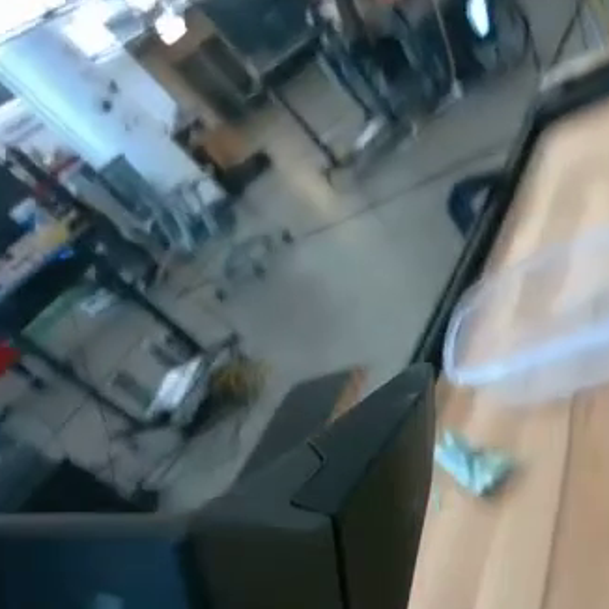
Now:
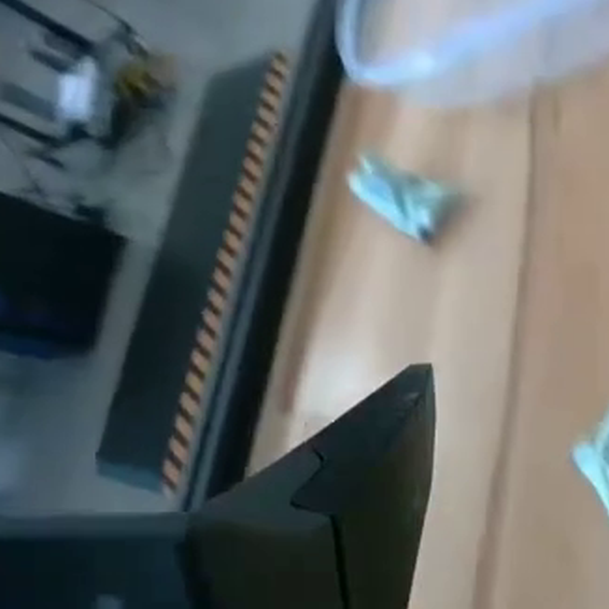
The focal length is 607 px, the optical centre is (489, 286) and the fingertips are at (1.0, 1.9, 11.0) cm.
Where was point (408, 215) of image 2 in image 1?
[475, 477]
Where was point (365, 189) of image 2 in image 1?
[444, 457]
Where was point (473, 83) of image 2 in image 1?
[532, 387]
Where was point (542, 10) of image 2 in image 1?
[581, 344]
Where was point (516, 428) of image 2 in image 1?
out of view
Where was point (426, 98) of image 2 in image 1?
[498, 395]
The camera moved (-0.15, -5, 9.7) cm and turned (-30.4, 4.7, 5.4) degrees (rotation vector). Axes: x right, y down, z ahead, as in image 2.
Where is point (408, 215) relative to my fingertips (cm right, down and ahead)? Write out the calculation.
Match in image 1: (475, 477)
Lens distortion: small
Without the rotation = (475, 477) rotated by (30.4, -4.7, -5.4) degrees = (427, 150)
Parallax in y = 150 - 215 = -65 px
Pixels from centre = 150 - 286 = -136 px
Depth = (focal length * move down - pixels from centre * move ahead) / parallax = (607 * (-5) - (-136) * 9.7) / (-65) = (-3035 - (-1319.2)) / (-65) = -1715.8 / (-65) = 26.4 cm
Right of the camera = (x - centre x) * depth / focal length = (408 - 489) * 26.4 / 607 = -3.5 cm
Down from the camera = (y - centre y) * depth / focal length = (215 - 286) * 26.4 / 607 = -3.1 cm
Offset = (right, down, depth) - fingertips = (-3.5, -3.1, 26.4) - (1.0, 1.9, 11.0) = (-4.5, -5.0, 15.4) cm
Between the fingers? no
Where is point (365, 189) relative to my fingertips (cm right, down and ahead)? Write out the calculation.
Match in image 1: (444, 457)
Lens distortion: small
Without the rotation = (444, 457) rotated by (30.4, -4.7, -5.4) degrees = (394, 134)
Parallax in y = 134 - 189 = -55 px
Pixels from centre = 134 - 286 = -152 px
Depth = (focal length * move down - pixels from centre * move ahead) / parallax = (607 * (-5) - (-152) * 9.7) / (-55) = (-3035 - (-1474.4)) / (-55) = -1560.6 / (-55) = 28.4 cm
Right of the camera = (x - centre x) * depth / focal length = (365 - 489) * 28.4 / 607 = -5.8 cm
Down from the camera = (y - centre y) * depth / focal length = (189 - 286) * 28.4 / 607 = -4.5 cm
Offset = (right, down, depth) - fingertips = (-5.8, -4.5, 28.4) - (1.0, 1.9, 11.0) = (-6.8, -6.4, 17.4) cm
Between the fingers? no
